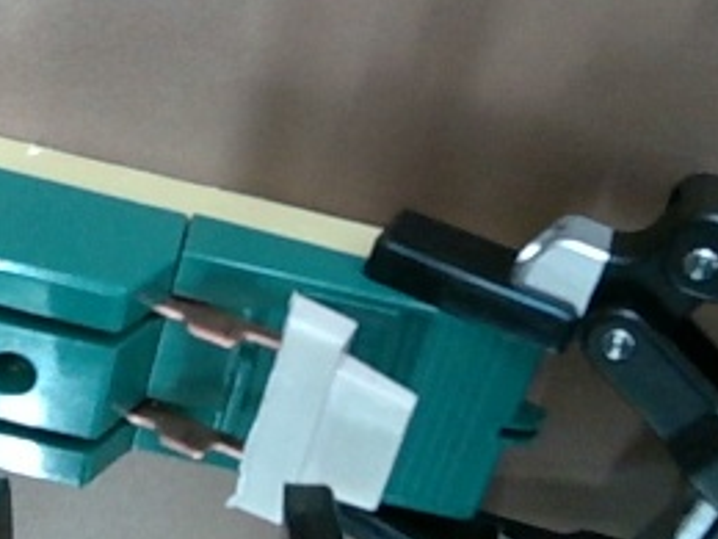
As far as I can tell, the switch at (56, 322) is 17.3 centimetres from the camera.
The vector from the point at (139, 225) to the switch at (56, 322) has a length of 2.4 centimetres.
The camera sees the point at (526, 460) at a depth of 24.0 centimetres.
Looking through the camera, the point at (114, 369) is about 17.6 centimetres away.
The image puts the point at (404, 29) at a depth of 19.8 centimetres.
The point at (387, 374) lies at roughly 19.6 centimetres from the camera.
The point at (363, 172) is at a depth of 21.0 centimetres.
